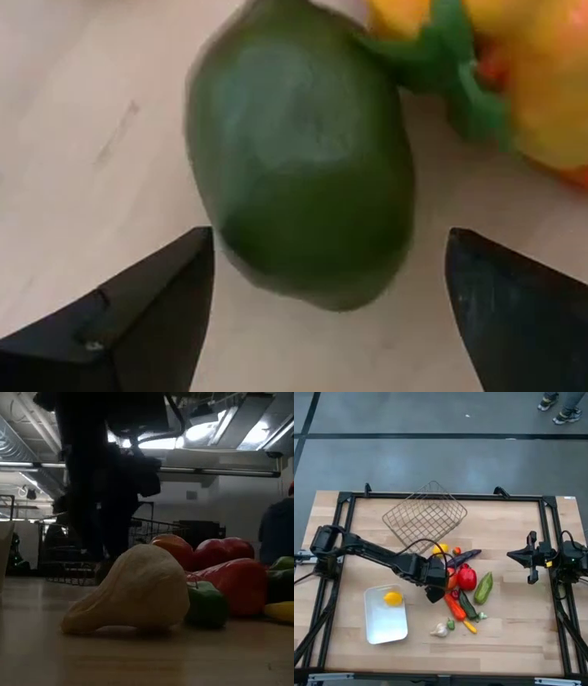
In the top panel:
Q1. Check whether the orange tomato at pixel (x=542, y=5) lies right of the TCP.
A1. Yes.

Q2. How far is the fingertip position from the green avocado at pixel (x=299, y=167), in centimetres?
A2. About 2.4 centimetres.

